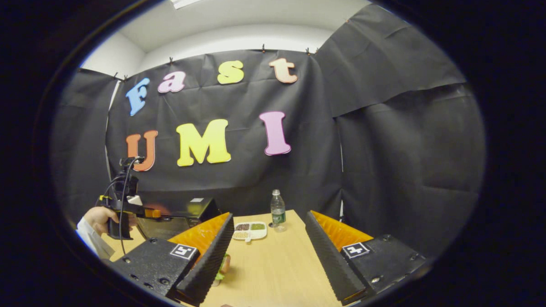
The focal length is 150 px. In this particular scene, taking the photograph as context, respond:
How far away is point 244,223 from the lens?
24.71 inches

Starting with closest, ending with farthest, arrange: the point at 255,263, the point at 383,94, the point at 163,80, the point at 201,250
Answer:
the point at 201,250, the point at 255,263, the point at 383,94, the point at 163,80

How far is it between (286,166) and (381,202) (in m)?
0.603

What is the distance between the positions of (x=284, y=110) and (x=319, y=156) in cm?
39.6

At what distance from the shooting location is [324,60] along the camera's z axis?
870mm

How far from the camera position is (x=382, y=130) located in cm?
55.0

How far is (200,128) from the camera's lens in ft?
2.698

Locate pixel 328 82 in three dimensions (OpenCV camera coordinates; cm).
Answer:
(40.6, -58.5, 90.1)

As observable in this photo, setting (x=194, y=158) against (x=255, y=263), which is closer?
(x=255, y=263)

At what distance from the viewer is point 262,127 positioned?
0.881 meters

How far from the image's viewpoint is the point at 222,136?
84.4 cm

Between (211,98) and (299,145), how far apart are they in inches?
26.62

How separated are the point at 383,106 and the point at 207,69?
1150 mm

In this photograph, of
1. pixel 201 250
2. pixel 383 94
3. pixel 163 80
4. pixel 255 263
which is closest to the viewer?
pixel 201 250

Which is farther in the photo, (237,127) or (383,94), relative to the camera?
(237,127)

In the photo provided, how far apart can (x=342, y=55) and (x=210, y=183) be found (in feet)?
4.131

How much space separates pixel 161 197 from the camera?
2.346 feet

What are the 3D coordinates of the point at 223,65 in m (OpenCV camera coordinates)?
(-0.364, -0.748, 0.868)

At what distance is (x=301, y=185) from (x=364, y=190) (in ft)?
1.297

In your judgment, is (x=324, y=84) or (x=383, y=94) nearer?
(x=383, y=94)

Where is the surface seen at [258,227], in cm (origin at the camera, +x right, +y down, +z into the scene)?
(-6.4, 38.1, 58.4)

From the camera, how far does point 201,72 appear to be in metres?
0.836

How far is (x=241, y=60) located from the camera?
89.7 cm
